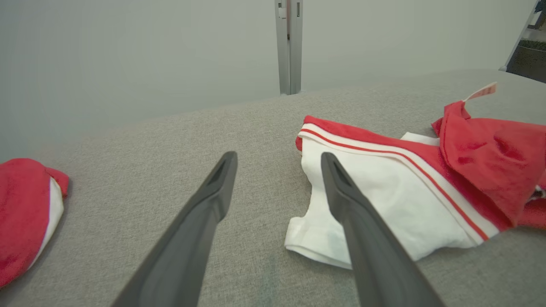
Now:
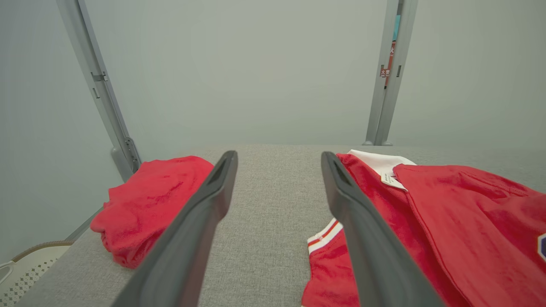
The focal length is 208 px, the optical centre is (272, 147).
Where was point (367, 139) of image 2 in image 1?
[281, 90]
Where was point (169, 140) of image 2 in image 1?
[42, 140]
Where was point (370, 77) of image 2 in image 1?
[270, 19]
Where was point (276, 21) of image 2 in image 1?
out of view
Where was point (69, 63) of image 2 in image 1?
out of view
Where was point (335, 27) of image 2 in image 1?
out of view
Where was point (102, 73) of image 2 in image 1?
out of view
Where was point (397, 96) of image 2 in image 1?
[302, 39]
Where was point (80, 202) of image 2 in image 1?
out of view
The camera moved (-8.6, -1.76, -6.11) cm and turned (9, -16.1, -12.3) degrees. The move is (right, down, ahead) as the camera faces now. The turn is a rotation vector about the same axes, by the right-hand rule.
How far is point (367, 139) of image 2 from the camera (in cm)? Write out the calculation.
Same point in image 1: (281, 90)
Lens distortion: small
With the camera's turn undone = (281, 90) rotated by (-9, 16.1, 12.3) degrees = (349, 131)
Shift in x = 349 - 367 = -18 px
Pixels from centre = 349 - 272 = 77 px
Depth = (focal length * move right - pixels from centre * move ahead) / shift = (208 * (-8.6) - 77 * (-6.11)) / (-18) = (-1788.8 - (-470.47)) / (-18) = -1318.33 / (-18) = 73.2 cm
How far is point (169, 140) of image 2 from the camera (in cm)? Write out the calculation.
Same point in image 1: (42, 140)
Lens distortion: too large to triangulate
Depth by eye ~ 84.4 cm
